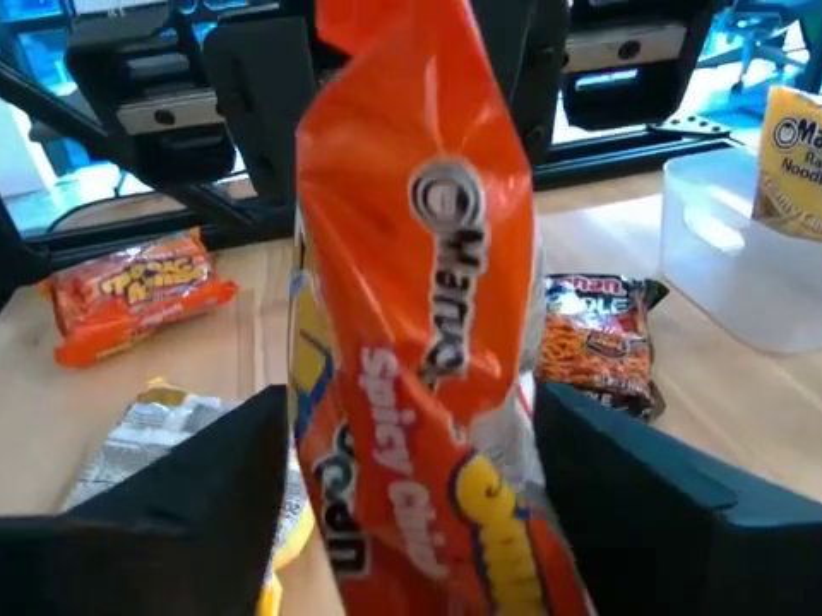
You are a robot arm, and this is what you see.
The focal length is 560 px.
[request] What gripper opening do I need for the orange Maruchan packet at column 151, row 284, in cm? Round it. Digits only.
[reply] 12
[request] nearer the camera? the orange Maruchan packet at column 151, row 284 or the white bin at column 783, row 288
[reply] white bin
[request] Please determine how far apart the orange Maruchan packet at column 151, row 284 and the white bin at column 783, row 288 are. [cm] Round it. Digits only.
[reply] 42
